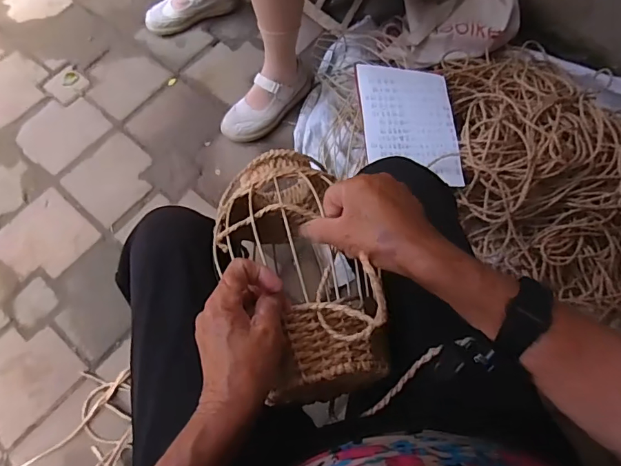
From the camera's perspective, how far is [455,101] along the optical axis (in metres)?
1.033

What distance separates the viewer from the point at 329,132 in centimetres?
107.6

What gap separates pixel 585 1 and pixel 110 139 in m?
1.161

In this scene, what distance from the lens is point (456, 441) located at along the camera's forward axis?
351mm

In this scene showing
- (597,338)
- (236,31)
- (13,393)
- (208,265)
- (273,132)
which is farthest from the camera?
(236,31)

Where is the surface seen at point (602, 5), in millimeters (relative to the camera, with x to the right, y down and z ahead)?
(652, -508, 1052)

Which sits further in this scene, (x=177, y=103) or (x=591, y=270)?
(x=177, y=103)

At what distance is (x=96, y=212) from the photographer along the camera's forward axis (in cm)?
104.2

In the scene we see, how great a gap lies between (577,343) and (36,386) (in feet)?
3.067

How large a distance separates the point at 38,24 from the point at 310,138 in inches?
34.39

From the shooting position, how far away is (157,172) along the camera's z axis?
1.079m

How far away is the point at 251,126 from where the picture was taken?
1091 millimetres

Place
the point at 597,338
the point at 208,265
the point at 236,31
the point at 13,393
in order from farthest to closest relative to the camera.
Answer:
the point at 236,31, the point at 13,393, the point at 208,265, the point at 597,338

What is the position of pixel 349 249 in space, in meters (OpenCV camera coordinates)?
(0.030, 0.013, 0.369)

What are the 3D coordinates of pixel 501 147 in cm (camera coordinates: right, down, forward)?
(37.1, -16.7, 91.4)

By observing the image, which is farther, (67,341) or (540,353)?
(67,341)

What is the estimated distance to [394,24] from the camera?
1.190 m

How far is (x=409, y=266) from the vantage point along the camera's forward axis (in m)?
0.346

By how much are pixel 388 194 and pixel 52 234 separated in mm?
910

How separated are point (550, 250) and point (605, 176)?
183 mm

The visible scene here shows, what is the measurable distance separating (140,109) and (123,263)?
78.9 centimetres

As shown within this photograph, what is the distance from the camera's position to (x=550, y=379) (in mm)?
328

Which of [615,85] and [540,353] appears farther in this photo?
[615,85]
